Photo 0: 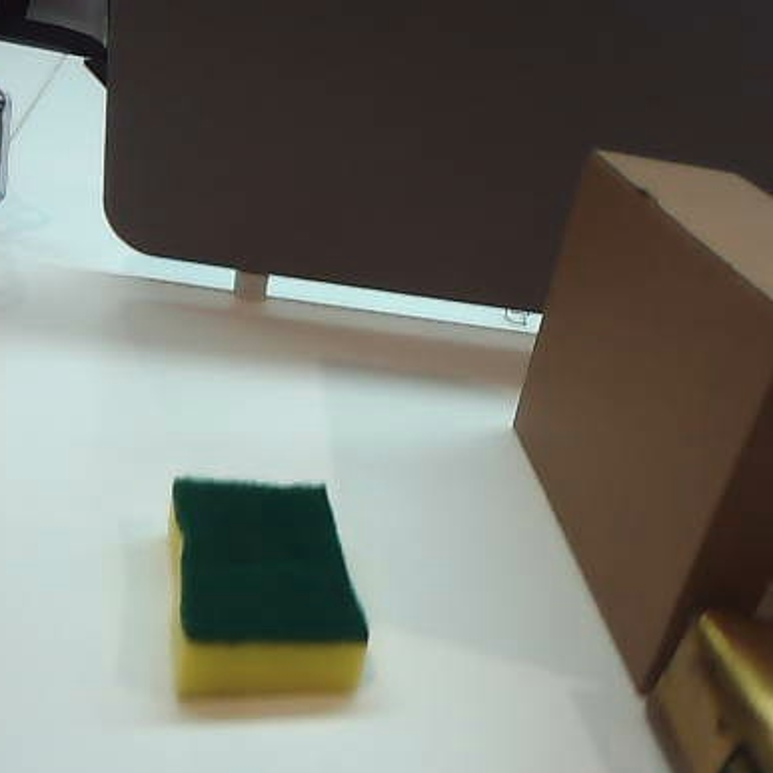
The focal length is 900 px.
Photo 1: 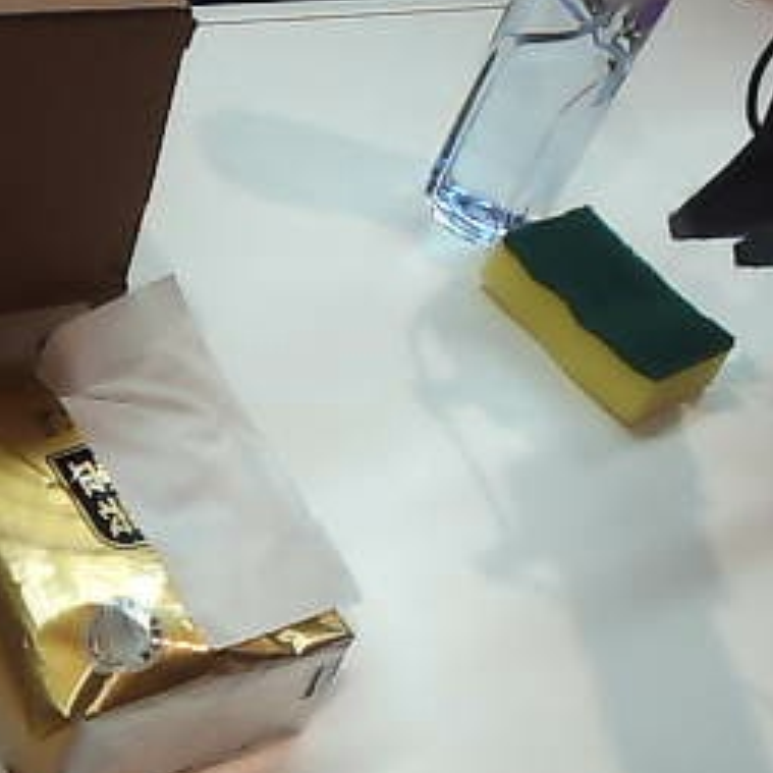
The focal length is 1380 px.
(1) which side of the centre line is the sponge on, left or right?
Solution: right
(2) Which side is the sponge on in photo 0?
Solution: left
